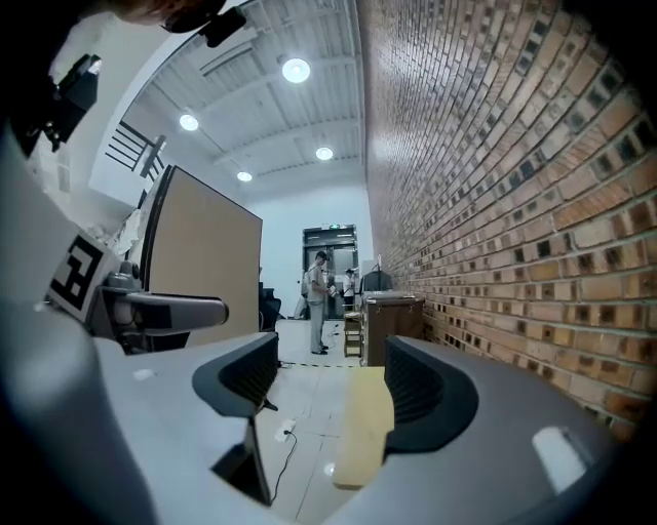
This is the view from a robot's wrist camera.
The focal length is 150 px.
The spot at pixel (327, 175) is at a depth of 5509 mm.
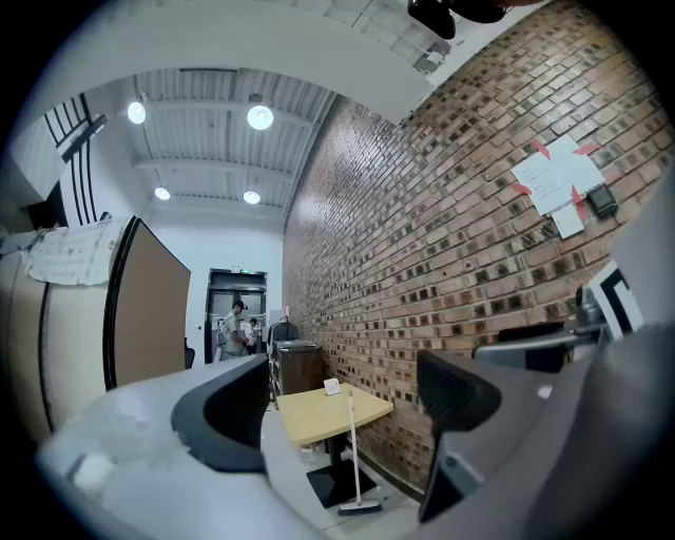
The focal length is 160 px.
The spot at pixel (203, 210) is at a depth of 4479 mm.
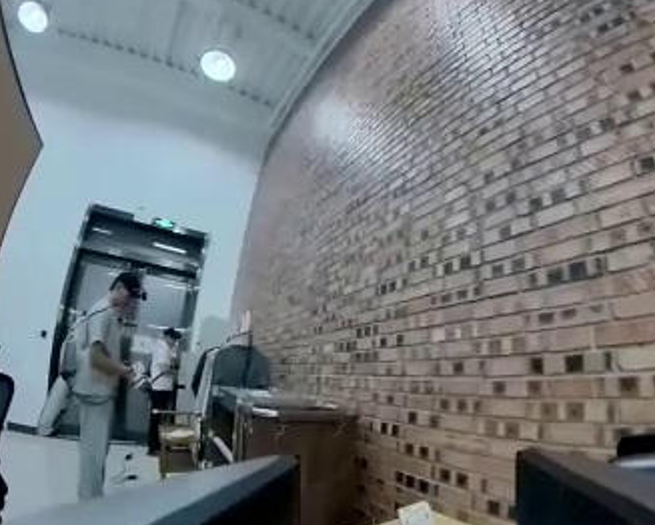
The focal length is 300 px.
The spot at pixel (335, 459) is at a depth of 993 mm.
